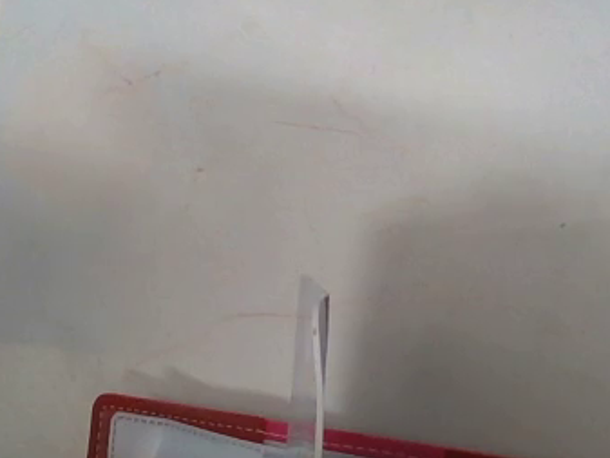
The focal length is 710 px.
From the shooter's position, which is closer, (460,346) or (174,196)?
(460,346)

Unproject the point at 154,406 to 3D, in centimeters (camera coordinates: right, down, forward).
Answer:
(-3.9, 4.6, 18.0)

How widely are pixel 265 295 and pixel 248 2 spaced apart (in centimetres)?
8.4

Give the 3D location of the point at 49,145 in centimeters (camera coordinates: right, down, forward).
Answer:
(-8.9, -2.9, 25.2)

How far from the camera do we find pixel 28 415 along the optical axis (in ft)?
0.716

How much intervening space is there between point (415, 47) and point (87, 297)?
121 mm

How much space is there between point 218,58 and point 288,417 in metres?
0.103

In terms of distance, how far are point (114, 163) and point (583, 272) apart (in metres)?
0.149

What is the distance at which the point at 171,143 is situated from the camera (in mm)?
206

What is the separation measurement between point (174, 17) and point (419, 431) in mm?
148

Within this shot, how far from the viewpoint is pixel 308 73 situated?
0.177 metres

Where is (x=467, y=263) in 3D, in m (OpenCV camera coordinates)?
(0.031, 0.007, 0.136)

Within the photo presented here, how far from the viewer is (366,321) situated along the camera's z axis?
0.147 m

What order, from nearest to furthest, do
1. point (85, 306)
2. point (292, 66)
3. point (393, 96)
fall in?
point (393, 96) < point (292, 66) < point (85, 306)

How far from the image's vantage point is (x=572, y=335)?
11.9cm

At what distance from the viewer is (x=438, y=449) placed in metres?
0.128

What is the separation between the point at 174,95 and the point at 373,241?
0.294ft

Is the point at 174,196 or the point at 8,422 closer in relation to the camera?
the point at 174,196

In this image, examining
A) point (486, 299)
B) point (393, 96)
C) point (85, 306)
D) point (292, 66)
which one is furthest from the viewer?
point (85, 306)

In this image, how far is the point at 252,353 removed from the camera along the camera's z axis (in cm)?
16.4

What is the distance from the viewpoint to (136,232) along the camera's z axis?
20.6cm

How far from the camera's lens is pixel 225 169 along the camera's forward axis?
0.617 feet

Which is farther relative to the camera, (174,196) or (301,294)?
(174,196)
